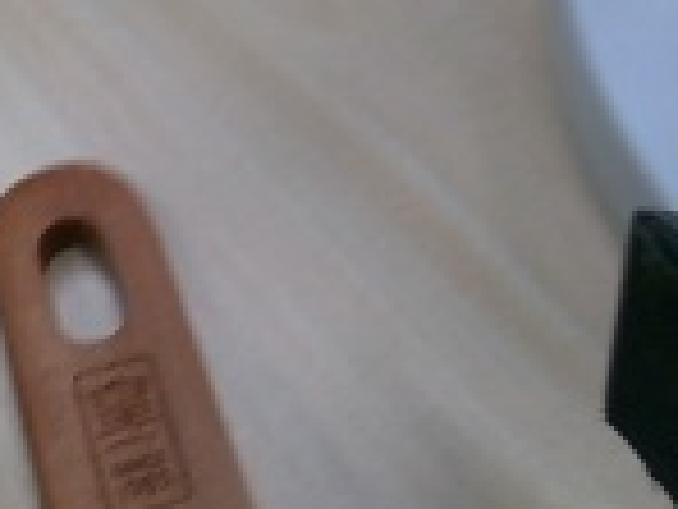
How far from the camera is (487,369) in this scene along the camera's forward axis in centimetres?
14.5

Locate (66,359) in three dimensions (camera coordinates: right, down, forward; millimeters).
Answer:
(-36, 14, 129)

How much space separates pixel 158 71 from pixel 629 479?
0.308 feet

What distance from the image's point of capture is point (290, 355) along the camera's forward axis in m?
0.142

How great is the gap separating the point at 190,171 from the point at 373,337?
39 millimetres

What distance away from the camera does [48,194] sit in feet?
0.462

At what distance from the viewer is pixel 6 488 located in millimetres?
128

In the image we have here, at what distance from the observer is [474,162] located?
162mm

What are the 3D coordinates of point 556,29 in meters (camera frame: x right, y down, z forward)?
(0.035, -0.038, 0.172)

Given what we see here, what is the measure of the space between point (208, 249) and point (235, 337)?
1.5 centimetres

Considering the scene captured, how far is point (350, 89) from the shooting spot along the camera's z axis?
0.166 metres

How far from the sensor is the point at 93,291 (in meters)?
0.143

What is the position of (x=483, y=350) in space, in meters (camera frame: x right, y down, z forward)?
(0.019, 0.013, 0.146)

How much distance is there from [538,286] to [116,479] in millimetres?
68

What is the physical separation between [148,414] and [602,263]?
0.071m

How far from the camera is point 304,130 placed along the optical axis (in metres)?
0.161

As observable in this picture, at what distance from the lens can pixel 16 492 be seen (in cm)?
12.8

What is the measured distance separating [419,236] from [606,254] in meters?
0.028
